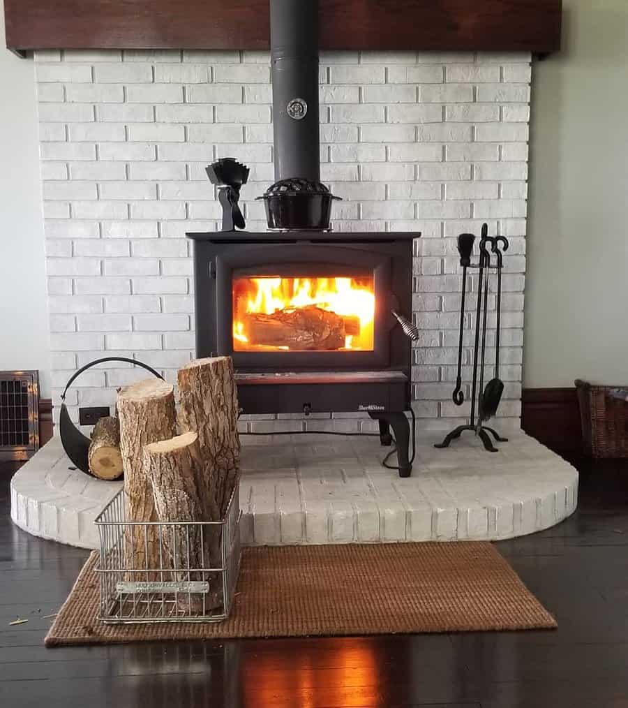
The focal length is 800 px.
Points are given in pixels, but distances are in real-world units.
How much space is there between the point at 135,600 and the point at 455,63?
236 cm

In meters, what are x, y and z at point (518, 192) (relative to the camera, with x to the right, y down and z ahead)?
(0.83, -0.66, 3.26)

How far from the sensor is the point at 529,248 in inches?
133

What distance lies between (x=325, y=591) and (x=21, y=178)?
2.16m

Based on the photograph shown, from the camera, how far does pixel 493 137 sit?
10.6 ft

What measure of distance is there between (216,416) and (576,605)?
1.04 m

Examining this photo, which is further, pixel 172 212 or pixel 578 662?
pixel 172 212

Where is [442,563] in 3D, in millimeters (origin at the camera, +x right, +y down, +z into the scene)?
(354, 577, 2209)

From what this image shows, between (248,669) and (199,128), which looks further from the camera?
(199,128)

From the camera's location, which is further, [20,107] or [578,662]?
[20,107]

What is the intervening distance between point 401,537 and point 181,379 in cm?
81

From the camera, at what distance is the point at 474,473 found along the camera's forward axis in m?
2.72

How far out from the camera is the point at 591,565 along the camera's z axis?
2.23 metres

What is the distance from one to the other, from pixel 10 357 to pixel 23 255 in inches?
17.0

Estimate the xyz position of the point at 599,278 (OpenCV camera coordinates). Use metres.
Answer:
(1.21, -0.32, 3.41)

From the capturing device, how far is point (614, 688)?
1.62m

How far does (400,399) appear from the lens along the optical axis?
105 inches

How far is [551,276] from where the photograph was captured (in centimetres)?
340

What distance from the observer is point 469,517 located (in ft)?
7.80

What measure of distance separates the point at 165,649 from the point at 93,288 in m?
1.78

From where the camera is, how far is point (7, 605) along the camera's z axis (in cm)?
201
